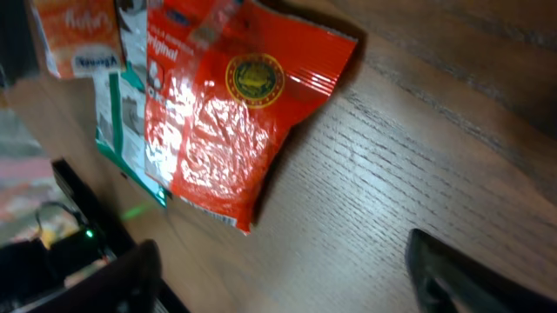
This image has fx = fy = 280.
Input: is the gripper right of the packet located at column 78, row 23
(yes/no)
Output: yes
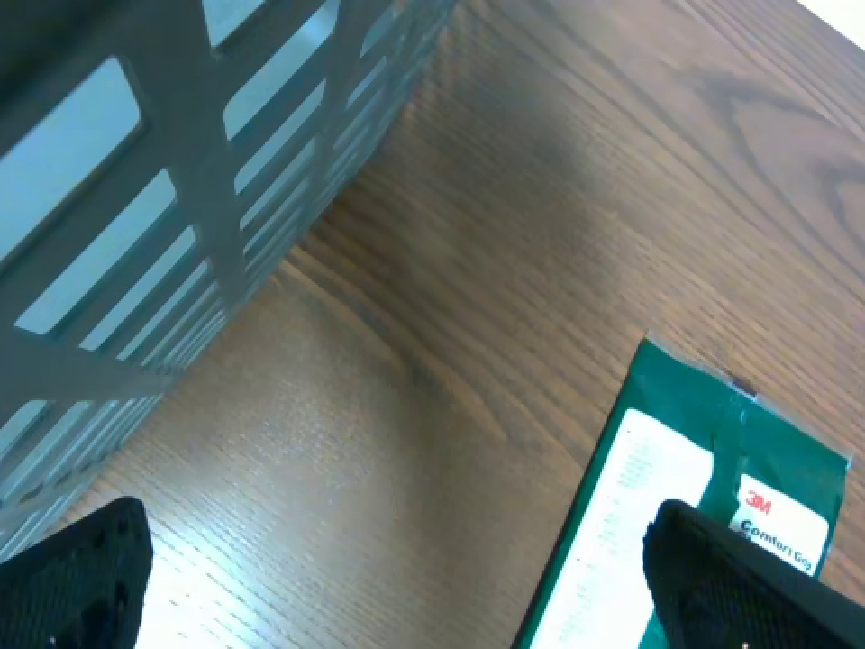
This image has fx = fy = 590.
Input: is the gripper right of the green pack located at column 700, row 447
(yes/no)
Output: no
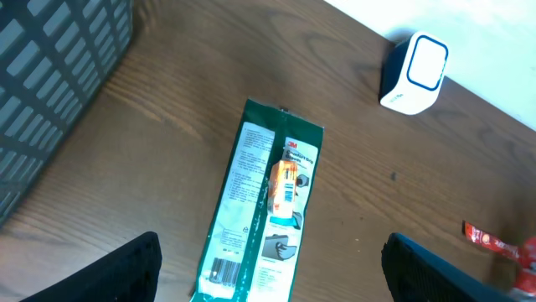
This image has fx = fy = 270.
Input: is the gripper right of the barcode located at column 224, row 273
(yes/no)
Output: yes
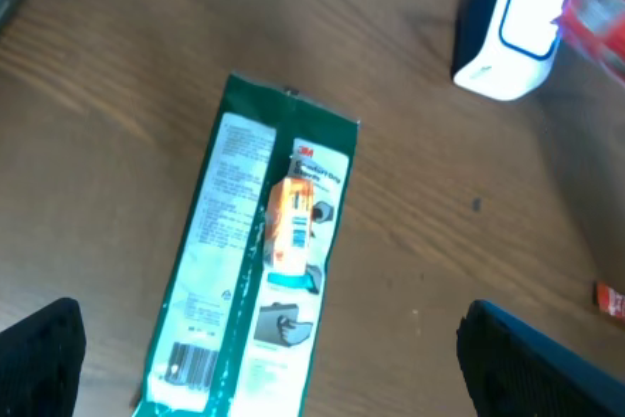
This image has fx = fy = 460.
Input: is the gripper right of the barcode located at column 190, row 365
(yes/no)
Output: yes
